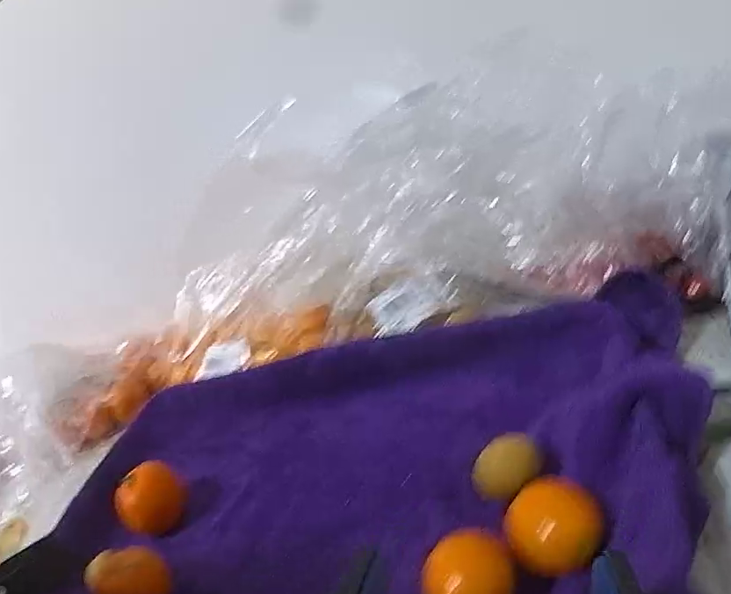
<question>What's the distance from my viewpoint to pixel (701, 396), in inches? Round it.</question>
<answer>~7 inches.</answer>
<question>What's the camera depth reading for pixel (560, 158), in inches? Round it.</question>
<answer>~12 inches.</answer>
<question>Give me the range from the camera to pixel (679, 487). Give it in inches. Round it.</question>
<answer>~6 inches.</answer>
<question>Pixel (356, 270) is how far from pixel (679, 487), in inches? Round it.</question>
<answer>~12 inches.</answer>
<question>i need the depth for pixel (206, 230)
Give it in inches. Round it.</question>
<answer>~19 inches.</answer>
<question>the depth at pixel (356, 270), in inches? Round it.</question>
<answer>~16 inches.</answer>
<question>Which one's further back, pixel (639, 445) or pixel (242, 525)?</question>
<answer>Pixel (242, 525).</answer>
